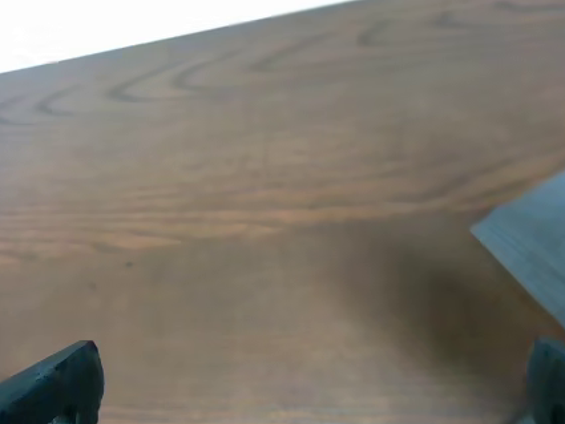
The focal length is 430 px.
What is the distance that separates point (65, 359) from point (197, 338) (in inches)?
11.11

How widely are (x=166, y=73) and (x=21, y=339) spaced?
1.144 ft

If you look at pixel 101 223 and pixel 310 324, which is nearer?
pixel 310 324

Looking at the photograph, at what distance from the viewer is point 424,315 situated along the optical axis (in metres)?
0.319

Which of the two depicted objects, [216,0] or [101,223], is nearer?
[101,223]

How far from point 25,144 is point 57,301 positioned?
25.1 centimetres

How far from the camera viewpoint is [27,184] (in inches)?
20.46

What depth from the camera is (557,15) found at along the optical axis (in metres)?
0.452

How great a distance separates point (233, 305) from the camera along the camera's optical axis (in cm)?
36.6

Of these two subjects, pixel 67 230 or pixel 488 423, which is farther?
pixel 67 230

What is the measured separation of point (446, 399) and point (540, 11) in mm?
432

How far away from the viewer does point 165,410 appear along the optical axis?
1.092 feet

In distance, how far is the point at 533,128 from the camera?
0.383 metres

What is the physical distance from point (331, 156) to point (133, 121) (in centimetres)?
25.7

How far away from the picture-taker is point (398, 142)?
0.414 metres

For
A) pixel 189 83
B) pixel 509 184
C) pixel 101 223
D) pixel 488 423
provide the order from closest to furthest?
1. pixel 488 423
2. pixel 509 184
3. pixel 101 223
4. pixel 189 83

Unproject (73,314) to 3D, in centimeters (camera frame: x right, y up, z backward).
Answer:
(-18.9, -9.3, -40.2)

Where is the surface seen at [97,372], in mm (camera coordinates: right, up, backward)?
(-41, -36, -99)

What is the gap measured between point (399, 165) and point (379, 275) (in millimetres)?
114

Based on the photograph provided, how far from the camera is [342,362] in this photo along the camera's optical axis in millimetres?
317

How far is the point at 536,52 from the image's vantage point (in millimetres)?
431

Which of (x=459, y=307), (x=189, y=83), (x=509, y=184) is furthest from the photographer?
(x=189, y=83)

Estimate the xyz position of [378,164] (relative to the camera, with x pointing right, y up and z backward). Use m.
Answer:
(0.092, 0.045, -0.406)
